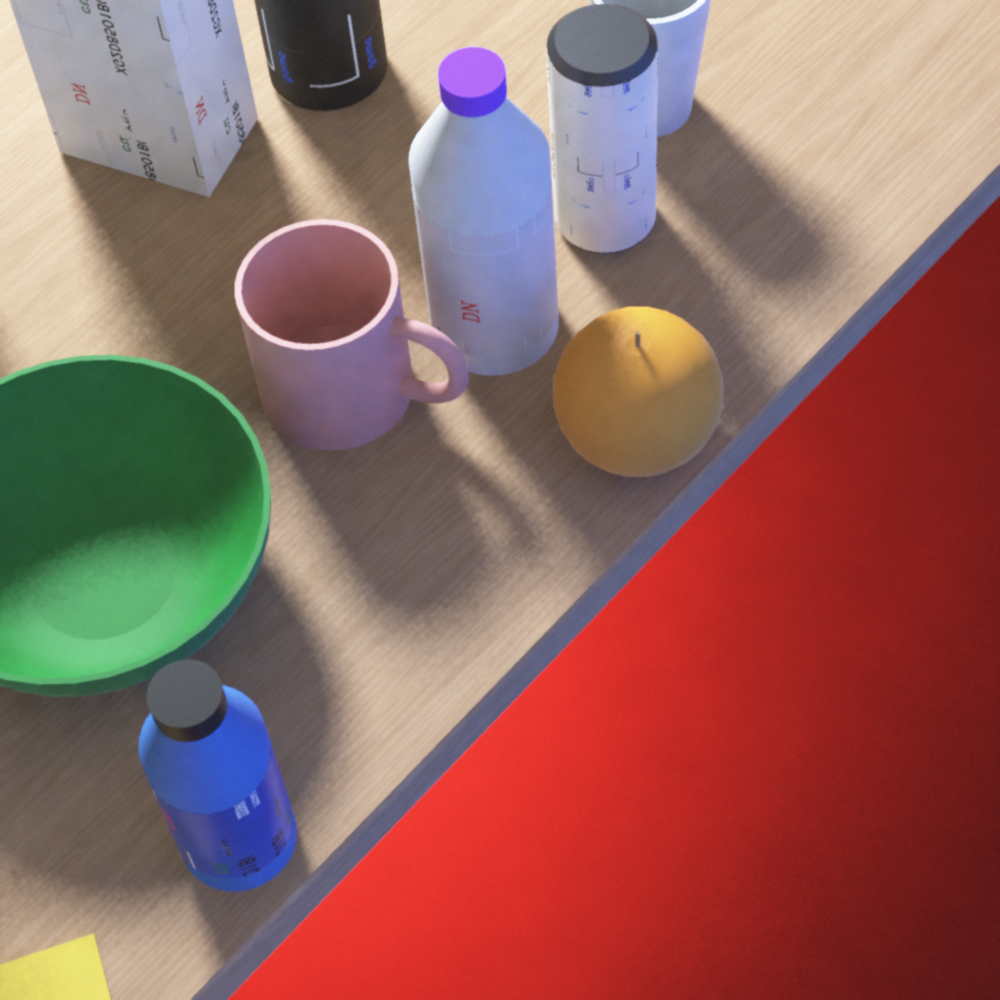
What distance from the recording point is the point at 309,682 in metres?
1.025

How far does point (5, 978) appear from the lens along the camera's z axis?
953mm

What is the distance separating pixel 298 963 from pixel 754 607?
18.53 inches

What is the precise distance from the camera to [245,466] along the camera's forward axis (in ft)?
3.426

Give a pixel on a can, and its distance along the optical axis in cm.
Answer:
[603, 126], 106.3 cm

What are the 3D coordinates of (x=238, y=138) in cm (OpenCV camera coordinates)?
(-14.2, -19.6, 119.7)

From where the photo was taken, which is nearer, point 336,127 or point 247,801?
point 247,801

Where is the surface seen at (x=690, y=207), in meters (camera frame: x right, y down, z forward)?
(0.100, -0.154, 1.164)

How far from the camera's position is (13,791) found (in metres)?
1.003

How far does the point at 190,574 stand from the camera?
3.456ft

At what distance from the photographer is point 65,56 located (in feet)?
3.711

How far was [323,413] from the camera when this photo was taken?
106.7 centimetres

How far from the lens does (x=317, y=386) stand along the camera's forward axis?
1.048 metres

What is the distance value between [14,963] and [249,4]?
57.5 centimetres

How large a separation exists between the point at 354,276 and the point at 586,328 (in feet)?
0.412

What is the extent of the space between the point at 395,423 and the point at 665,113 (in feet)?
0.756

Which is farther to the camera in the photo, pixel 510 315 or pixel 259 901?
pixel 510 315

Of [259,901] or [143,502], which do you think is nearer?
[259,901]
